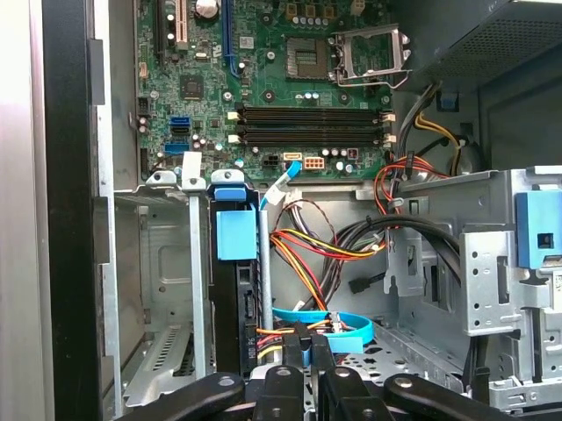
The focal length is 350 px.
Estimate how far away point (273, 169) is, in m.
0.326
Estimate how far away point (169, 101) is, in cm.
31.2
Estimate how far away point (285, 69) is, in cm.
32.9
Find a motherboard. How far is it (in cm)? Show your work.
Pixel: (239, 88)
Edges: (138, 91), (390, 91)
Size in pixels = 390 − 138 = 252 px
Physical size ≈ 24.0 cm
Distance = focal length × physical size / size in pixels = 350 × 24.0 / 252 = 33.3 cm
